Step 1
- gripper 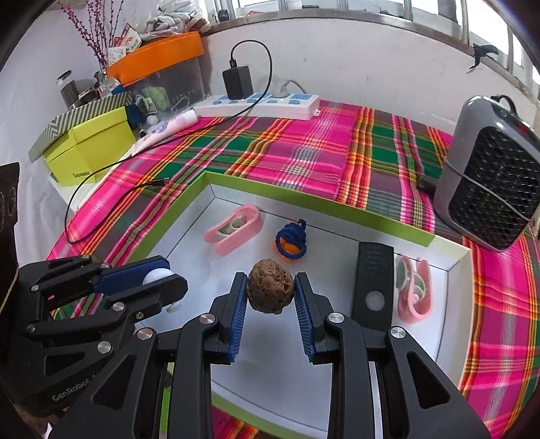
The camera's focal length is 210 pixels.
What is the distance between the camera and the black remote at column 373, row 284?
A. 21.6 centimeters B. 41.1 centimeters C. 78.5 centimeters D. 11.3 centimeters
D
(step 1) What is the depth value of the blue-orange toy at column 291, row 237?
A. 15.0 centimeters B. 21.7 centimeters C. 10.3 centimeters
A
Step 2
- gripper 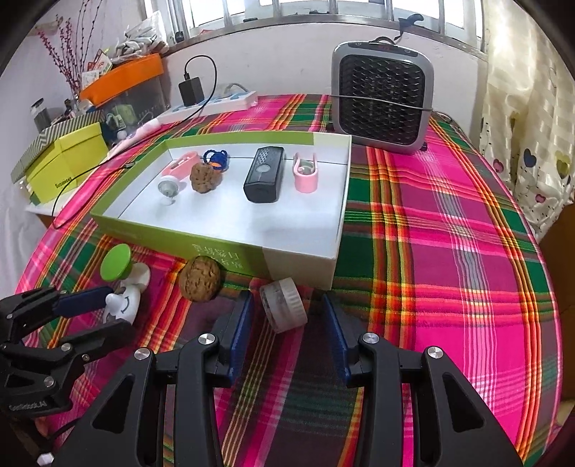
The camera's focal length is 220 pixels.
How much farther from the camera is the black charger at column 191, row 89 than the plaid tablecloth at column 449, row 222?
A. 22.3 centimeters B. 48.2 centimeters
A
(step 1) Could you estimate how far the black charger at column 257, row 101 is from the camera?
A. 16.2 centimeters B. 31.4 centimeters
B
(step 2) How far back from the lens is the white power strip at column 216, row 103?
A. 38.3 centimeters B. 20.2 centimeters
A
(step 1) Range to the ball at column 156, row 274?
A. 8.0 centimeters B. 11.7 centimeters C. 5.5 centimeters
B
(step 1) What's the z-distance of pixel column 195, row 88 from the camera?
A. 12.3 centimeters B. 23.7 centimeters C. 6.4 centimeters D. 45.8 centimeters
D
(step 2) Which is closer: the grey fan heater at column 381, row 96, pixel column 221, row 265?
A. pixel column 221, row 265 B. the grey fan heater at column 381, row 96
A
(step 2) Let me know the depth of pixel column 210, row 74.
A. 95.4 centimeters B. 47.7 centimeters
B
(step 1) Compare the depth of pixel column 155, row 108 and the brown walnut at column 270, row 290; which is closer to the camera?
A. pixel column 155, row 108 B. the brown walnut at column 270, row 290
B
